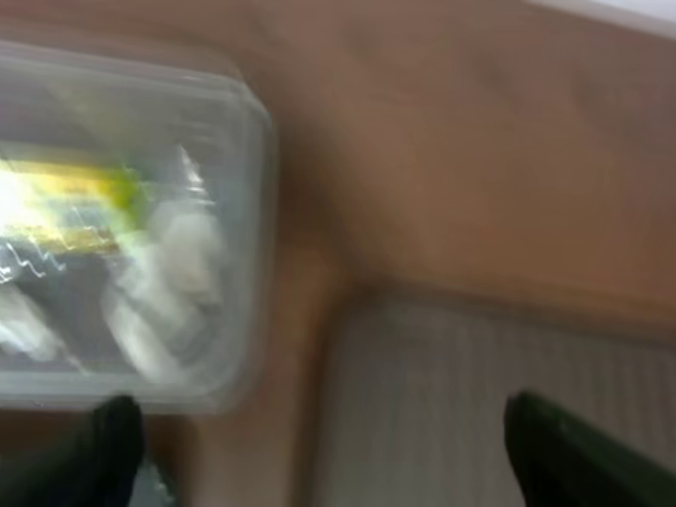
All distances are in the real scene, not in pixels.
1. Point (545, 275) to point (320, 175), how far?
~17.2 centimeters
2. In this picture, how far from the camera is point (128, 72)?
~28.9 centimeters
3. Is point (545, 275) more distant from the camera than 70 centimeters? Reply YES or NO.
NO
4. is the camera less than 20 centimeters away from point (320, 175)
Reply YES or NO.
NO
